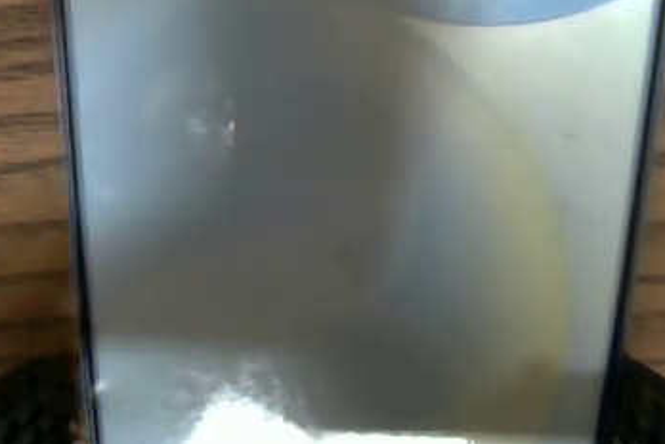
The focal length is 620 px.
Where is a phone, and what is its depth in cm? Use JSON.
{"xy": [352, 175], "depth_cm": 7.9}
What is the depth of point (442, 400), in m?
0.085
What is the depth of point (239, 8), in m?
0.074
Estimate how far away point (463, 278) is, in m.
0.082
